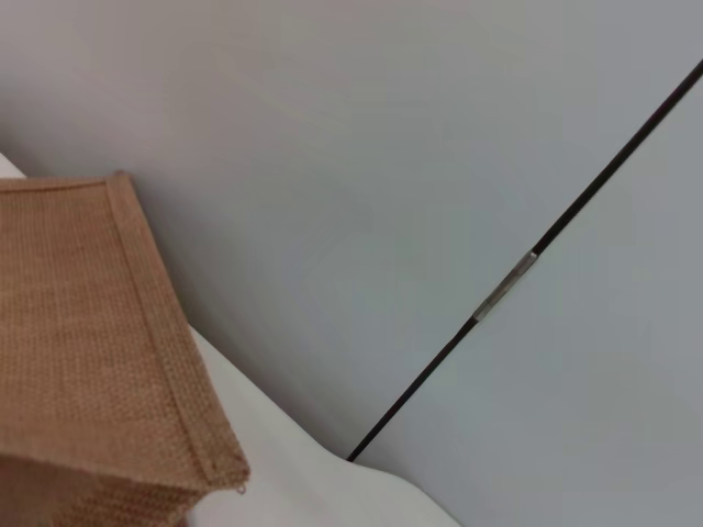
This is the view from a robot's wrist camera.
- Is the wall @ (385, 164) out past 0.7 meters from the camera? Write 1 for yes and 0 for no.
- 0
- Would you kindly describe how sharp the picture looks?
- Fairly soft and slightly blurry.
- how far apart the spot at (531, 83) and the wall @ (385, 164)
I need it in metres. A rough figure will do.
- 0.07 meters
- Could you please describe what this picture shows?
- A brown woven fabric item sits on a white surface beside a plain pale grey wall, which has a thin dark line with a short silvery piece running diagonally across it.
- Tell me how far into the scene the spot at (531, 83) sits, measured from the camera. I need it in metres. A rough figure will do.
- 0.25 meters
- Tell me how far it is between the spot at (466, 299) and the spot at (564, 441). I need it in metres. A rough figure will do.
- 0.08 meters
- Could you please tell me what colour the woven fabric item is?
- The woven fabric item is brown.
